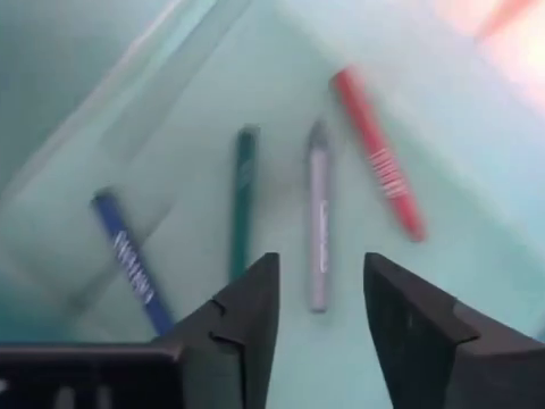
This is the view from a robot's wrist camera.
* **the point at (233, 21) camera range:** 17 centimeters
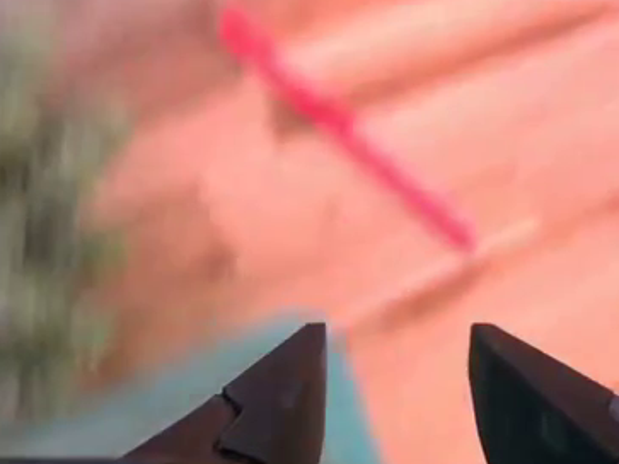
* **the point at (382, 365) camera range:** 26 centimeters
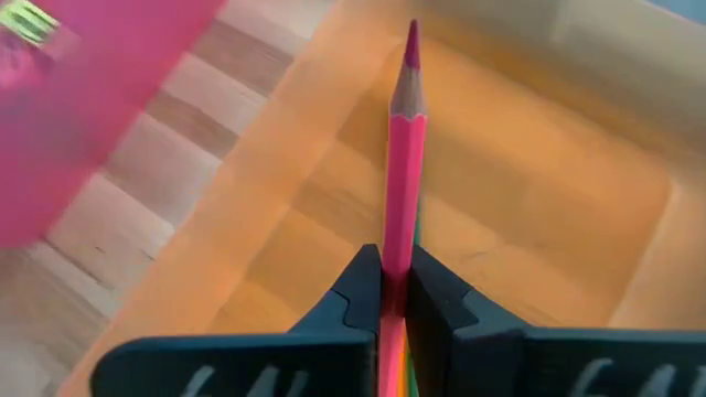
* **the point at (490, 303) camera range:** 7 centimeters
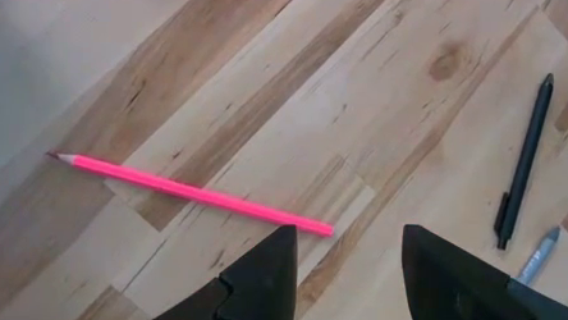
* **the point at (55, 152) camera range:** 25 centimeters
